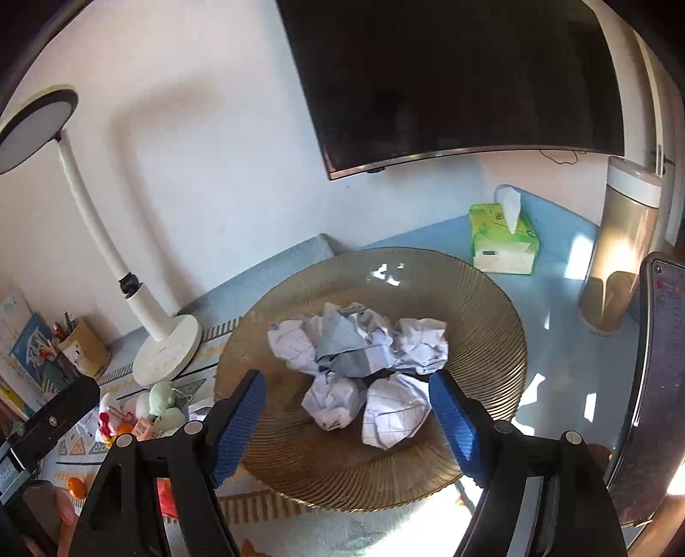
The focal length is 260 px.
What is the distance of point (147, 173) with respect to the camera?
293mm

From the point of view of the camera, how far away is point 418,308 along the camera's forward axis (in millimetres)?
279

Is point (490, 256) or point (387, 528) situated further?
point (490, 256)

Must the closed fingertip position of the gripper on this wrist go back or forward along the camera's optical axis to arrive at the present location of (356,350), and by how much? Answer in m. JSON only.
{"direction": "forward", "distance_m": 0.084}

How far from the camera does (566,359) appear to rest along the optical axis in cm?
20.7

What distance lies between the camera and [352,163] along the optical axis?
0.953 ft

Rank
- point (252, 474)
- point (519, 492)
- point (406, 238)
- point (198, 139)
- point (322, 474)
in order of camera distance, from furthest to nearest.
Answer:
point (406, 238) → point (198, 139) → point (322, 474) → point (252, 474) → point (519, 492)

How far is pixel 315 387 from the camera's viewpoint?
22.9 cm

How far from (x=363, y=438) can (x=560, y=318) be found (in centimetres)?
27.2

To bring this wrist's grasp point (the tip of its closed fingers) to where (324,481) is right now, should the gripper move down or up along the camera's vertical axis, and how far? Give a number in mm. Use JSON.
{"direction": "down", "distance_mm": 90}

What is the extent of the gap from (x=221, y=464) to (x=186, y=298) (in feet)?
1.538

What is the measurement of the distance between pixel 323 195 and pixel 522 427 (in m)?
0.414

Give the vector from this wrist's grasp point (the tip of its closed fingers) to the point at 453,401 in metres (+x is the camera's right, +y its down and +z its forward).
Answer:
(0.037, -0.002, -0.045)

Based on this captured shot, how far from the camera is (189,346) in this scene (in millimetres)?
350

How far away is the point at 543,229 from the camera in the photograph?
34.2 cm

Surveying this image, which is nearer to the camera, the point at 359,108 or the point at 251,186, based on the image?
the point at 359,108

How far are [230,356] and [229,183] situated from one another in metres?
0.273

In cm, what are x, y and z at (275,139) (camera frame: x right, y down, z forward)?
(-10.6, -24.7, 33.1)

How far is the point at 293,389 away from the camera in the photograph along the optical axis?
0.867 ft

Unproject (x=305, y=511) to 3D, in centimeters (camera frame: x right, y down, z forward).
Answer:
(-3.4, 17.5, 17.1)

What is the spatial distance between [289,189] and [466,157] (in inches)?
13.32

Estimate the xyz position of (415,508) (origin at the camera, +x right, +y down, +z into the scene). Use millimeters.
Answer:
(55, 159, 155)

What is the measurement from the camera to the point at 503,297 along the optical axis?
0.651 feet

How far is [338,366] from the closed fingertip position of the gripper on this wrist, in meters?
0.092

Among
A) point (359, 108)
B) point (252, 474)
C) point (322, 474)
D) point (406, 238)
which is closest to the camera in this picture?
point (252, 474)

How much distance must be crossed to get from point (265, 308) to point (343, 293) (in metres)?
0.091

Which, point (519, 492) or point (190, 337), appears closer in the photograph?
point (519, 492)
